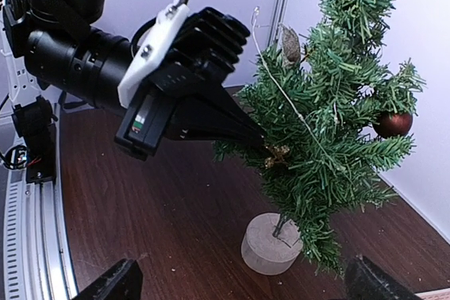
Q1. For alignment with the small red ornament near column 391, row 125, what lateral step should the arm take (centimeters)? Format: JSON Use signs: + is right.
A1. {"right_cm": 13.7}

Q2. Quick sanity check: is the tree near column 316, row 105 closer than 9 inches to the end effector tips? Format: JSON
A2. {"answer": true}

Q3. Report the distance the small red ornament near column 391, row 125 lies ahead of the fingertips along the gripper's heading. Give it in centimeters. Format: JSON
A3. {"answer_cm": 14.2}

